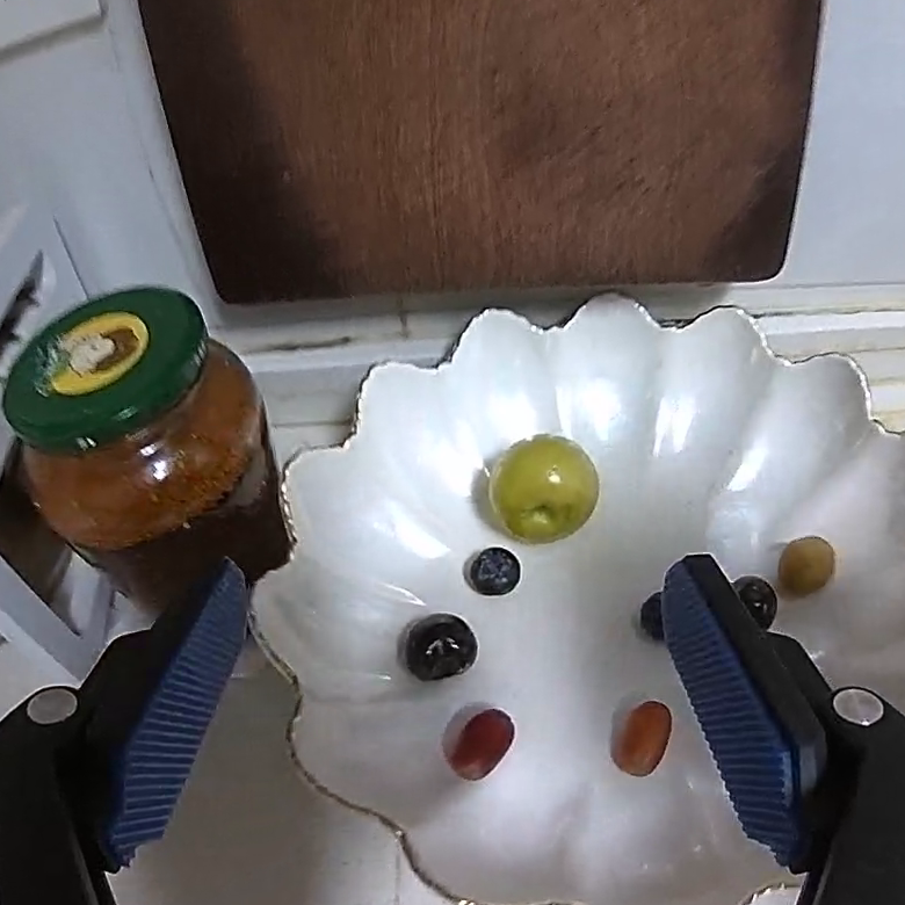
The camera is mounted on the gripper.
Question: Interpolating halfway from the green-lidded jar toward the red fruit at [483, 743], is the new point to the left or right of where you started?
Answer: right

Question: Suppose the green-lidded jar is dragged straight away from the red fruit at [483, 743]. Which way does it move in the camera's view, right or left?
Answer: left

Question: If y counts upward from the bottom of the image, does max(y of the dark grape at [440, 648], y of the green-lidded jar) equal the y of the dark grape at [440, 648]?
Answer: no

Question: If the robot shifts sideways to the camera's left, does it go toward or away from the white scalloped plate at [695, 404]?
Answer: away from

